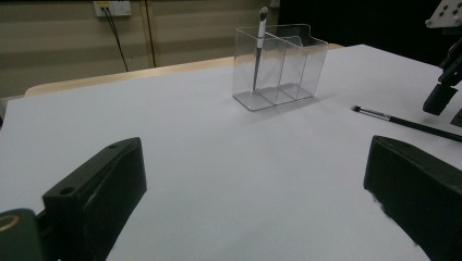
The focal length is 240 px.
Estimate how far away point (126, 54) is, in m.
1.378
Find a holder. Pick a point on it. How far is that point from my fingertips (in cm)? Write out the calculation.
Where the fingertips would meet: at (251, 146), depth ≈ 11.4 cm
Holder: at (294, 51), depth ≈ 31.1 cm
Ahead = object depth − fingertip depth = 31.1 − 11.4 = 19.7 cm
Right of the fingertips ≈ 7.4 cm
Down from the fingertips ≈ -11.2 cm
Distance = √(ahead² + right² + down²) = √(19.7² + 7.4² + (-11.2)²) = 23.8 cm
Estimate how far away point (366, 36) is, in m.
1.198
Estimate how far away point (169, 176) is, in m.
0.228
